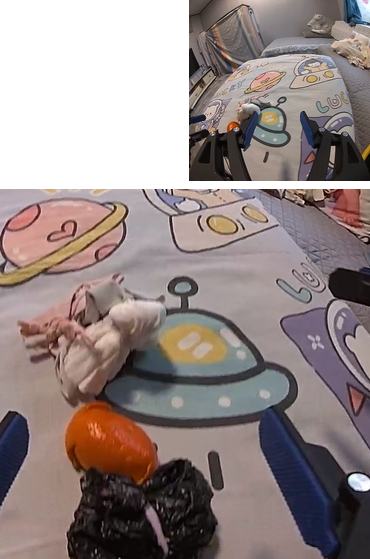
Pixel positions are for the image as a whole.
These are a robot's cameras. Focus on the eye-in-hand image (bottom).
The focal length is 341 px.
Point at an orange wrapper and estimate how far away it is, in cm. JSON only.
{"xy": [110, 443], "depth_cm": 18.8}
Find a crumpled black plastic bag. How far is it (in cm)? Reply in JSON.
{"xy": [143, 524], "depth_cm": 13.7}
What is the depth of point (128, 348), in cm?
24.2
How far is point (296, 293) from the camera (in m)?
0.37
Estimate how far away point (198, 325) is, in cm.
31.2
